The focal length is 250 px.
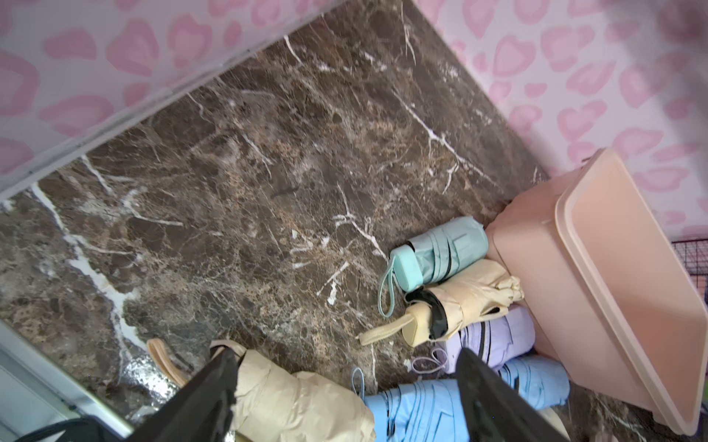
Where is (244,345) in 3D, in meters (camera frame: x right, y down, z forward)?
(-0.105, 0.123, 0.258)

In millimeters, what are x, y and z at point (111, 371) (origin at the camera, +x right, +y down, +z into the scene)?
(-204, 124, 216)

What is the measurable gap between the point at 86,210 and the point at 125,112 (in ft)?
0.379

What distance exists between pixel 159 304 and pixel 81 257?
7.6 centimetres

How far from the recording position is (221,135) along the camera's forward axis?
29.6 centimetres

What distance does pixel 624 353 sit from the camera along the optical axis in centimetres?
29.1

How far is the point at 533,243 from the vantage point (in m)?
0.317

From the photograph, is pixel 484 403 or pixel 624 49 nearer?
pixel 484 403

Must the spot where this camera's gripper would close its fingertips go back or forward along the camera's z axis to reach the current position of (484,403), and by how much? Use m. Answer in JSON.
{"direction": "back", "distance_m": 0.017}

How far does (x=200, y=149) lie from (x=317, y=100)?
0.170 meters

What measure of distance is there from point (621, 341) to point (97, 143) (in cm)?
60.4

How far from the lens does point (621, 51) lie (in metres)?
0.395

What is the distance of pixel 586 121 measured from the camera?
476mm

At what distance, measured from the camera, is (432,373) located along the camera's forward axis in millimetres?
333

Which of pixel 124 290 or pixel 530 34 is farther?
pixel 530 34

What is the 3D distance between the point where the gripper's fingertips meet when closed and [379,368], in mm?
248

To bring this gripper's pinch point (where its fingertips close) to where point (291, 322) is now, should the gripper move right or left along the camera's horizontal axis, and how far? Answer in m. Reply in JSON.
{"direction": "left", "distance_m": 0.061}

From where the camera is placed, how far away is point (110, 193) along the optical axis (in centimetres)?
24.3

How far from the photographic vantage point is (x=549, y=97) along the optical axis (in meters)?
0.484

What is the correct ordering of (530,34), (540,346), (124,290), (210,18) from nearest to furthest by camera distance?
(124,290) < (210,18) < (540,346) < (530,34)

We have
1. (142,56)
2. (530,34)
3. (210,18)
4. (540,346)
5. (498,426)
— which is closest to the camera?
(498,426)

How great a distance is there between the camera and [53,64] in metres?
0.220

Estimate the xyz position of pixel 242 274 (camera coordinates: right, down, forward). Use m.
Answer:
(-0.113, 0.056, 0.272)

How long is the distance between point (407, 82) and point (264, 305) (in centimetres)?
41.0

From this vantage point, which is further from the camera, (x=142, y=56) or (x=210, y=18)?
(x=210, y=18)

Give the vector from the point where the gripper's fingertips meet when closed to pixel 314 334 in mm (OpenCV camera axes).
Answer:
(-36, 74, 191)

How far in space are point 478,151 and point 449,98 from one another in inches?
4.36
